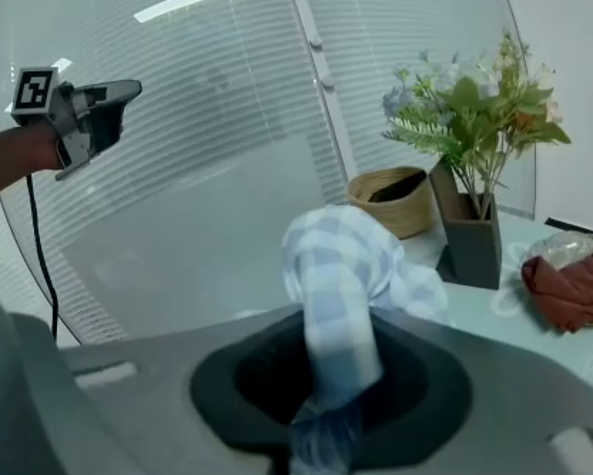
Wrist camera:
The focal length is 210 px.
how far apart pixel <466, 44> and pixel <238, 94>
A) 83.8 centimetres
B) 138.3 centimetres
A
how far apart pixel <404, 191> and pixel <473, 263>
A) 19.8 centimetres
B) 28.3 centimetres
A
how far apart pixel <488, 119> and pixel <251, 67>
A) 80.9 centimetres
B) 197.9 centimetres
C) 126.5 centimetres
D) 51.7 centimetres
D
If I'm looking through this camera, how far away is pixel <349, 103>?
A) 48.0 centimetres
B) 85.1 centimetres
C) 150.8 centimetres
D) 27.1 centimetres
A
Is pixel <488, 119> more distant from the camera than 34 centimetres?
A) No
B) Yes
A
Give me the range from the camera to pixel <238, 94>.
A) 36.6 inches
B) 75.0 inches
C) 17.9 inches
C
